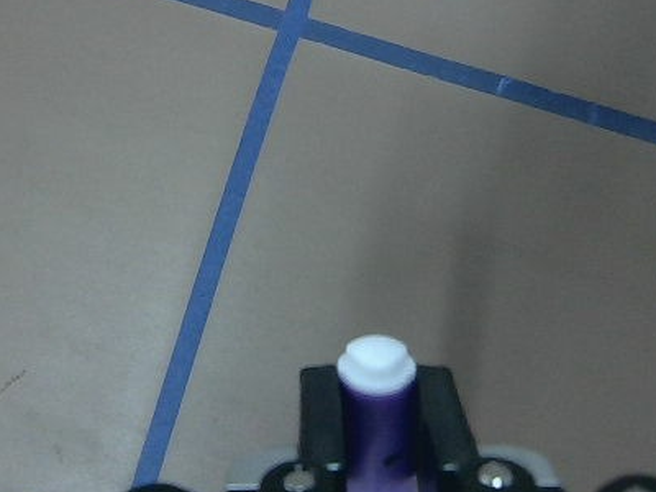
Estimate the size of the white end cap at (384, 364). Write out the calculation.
Real size ≈ 1.5 cm
Edge pixels: (337, 364), (415, 364)
Apparent size = 415 - 337 = 78 px
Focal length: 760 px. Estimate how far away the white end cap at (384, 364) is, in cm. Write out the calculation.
Distance = focal length × real size / apparent size = 760 × 1.5 / 78 = 14.6 cm
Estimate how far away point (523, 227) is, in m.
0.337
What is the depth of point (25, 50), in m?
0.349
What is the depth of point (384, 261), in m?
0.337
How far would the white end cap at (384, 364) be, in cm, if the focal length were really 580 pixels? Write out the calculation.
Distance = focal length × real size / apparent size = 580 × 1.5 / 78 = 11.2 cm
